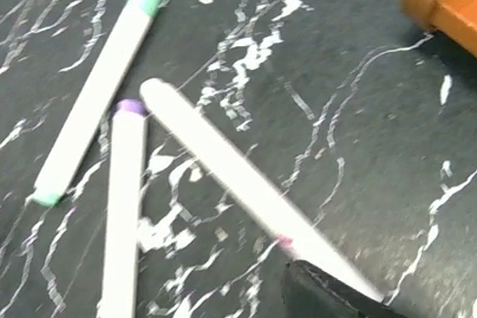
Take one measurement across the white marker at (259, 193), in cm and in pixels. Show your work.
Physical span ≈ 1.4 cm
Edges: (244, 208), (271, 182)
Span in the image = sqrt((271 - 244)^2 + (208 - 182)^2) = 37 px
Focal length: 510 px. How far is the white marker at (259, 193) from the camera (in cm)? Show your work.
Depth = focal length * physical span / span in the image = 510 * 1.4 / 37 = 19.3 cm
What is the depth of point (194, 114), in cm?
20.3
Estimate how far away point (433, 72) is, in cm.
17.7
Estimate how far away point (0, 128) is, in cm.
25.0
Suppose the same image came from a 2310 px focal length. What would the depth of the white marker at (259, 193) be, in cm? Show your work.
Depth = focal length * physical span / span in the image = 2310 * 1.4 / 37 = 87.4 cm
